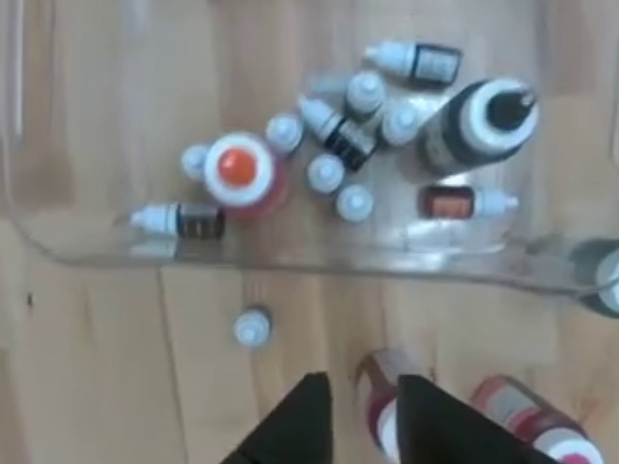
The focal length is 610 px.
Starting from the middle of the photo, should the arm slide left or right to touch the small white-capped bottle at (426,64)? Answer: right
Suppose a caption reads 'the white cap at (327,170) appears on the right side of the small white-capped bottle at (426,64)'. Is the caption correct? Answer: no
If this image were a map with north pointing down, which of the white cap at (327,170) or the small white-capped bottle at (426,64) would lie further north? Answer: the white cap
